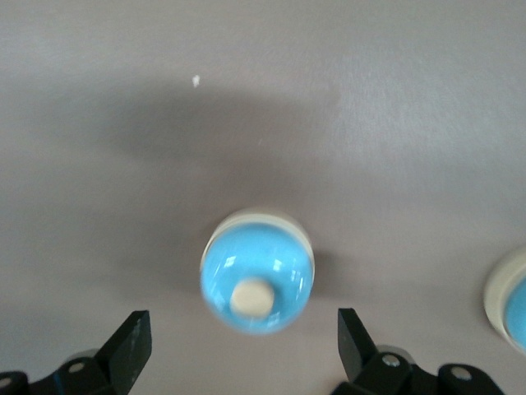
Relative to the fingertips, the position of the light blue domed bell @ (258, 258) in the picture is higher.
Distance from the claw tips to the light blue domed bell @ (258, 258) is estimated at 37 millimetres.
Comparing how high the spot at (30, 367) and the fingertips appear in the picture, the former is lower.
